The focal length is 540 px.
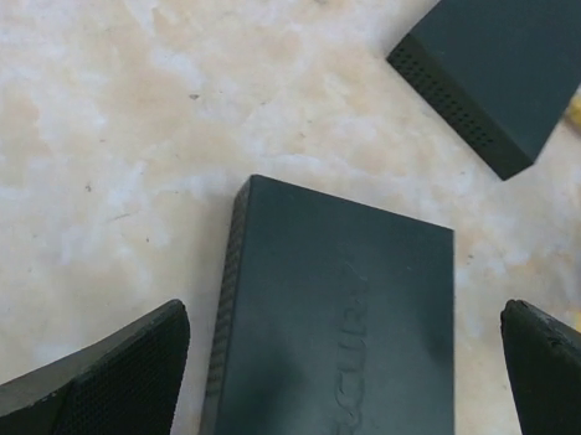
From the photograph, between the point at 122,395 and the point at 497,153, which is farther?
the point at 497,153

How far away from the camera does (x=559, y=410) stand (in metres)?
0.10

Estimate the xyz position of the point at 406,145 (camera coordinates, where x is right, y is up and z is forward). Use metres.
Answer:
(0.063, 0.039, 0.287)

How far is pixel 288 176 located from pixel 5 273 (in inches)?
4.73

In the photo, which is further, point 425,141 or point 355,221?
point 425,141

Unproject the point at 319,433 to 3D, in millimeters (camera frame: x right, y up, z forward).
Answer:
(11, -79, 191)

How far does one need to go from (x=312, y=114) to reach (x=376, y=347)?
0.398 feet

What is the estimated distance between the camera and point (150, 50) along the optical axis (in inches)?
9.85

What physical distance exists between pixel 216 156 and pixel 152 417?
0.14 m

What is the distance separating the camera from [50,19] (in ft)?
0.78

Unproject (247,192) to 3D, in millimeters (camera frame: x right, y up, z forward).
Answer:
(-16, 10, 217)

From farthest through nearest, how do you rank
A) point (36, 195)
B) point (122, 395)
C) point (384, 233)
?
point (384, 233)
point (36, 195)
point (122, 395)

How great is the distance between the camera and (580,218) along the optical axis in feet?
1.05

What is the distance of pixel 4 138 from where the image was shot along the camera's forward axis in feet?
0.70

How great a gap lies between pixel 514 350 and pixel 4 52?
0.22m

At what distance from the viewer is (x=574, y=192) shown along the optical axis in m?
0.33

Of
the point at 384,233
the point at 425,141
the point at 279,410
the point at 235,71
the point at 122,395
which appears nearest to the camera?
the point at 122,395

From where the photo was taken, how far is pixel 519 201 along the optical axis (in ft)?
1.00

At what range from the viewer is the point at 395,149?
0.28 metres

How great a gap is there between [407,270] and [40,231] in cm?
14.6

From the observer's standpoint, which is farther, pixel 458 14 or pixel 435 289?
pixel 458 14

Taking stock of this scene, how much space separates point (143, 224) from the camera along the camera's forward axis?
221 mm

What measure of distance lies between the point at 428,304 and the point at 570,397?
131mm
